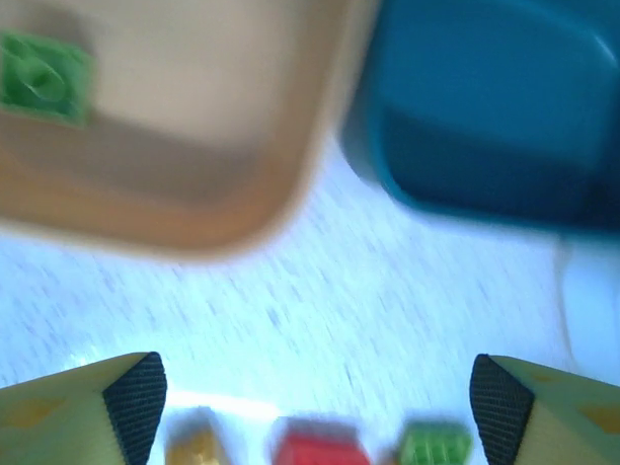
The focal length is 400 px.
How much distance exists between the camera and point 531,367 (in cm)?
8.2

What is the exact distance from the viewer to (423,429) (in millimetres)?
313

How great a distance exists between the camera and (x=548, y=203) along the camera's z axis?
0.306m

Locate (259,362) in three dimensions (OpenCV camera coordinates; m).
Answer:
(-0.032, 0.084, 0.255)

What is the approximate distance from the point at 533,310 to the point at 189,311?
0.277 metres

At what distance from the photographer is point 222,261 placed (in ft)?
0.765

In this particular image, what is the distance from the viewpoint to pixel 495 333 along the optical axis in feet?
1.051

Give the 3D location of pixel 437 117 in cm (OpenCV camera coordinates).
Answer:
(8.4, -7.6, 25.9)

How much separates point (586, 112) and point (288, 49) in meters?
0.240

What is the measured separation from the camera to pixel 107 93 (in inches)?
7.67

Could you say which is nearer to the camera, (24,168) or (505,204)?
(24,168)

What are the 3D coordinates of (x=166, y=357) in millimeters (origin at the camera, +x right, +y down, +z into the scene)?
(-85, 74, 234)

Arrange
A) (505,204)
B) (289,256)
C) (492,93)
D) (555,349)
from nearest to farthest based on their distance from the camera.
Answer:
1. (289,256)
2. (492,93)
3. (505,204)
4. (555,349)

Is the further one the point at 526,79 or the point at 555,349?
the point at 555,349

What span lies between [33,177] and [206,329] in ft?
0.399

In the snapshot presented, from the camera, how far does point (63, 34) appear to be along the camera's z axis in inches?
7.24

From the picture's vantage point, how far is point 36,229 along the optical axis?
0.640 ft

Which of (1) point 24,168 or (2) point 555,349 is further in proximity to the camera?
(2) point 555,349

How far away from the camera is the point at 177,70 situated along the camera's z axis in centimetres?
20.3

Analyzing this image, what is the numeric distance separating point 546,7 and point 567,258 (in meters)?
0.192

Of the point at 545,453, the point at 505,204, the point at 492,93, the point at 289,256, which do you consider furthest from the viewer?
the point at 505,204

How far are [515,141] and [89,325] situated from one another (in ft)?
0.994

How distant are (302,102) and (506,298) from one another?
0.228 meters
